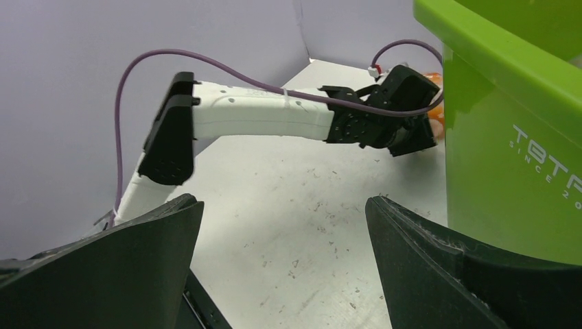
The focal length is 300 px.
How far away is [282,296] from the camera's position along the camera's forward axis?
0.496 meters

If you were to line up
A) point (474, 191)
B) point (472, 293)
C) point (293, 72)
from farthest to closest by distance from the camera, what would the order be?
point (293, 72) > point (474, 191) > point (472, 293)

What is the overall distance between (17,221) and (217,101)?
647 mm

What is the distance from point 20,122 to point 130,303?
2.412 feet

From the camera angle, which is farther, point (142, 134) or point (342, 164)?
point (142, 134)

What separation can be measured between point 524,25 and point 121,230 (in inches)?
14.07

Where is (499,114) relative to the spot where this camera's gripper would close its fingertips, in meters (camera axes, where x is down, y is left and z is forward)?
(-0.052, -0.146, 0.051)

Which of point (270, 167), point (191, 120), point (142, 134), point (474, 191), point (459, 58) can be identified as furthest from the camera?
point (142, 134)

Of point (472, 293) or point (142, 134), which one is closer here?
point (472, 293)

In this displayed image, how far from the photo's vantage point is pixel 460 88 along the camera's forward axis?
244 millimetres

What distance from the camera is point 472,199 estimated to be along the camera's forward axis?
0.995ft

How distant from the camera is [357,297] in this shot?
45.6 cm

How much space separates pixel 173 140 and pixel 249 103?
0.102 metres

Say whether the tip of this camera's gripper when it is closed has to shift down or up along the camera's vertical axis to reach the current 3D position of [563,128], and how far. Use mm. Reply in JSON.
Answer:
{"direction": "up", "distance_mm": 34}

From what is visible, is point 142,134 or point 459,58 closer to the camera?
point 459,58

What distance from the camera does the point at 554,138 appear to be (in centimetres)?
15.8

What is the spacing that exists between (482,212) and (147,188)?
15.99 inches

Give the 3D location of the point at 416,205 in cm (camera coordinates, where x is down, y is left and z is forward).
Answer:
(7.5, -22.8, 52.9)

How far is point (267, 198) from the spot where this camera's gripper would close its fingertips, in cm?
51.3

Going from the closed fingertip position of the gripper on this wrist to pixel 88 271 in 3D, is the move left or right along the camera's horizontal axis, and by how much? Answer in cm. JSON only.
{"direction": "left", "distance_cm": 4.2}

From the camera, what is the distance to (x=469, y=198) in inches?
12.23

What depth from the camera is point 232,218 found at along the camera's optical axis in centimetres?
65.0

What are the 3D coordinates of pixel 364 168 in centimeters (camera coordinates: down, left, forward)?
(1.0, -15.9, 62.5)

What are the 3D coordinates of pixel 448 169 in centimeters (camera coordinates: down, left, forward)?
(0.6, -18.6, 34.5)

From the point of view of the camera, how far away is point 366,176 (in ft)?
2.002

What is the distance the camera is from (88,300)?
2.60 inches

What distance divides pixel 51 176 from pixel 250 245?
495mm
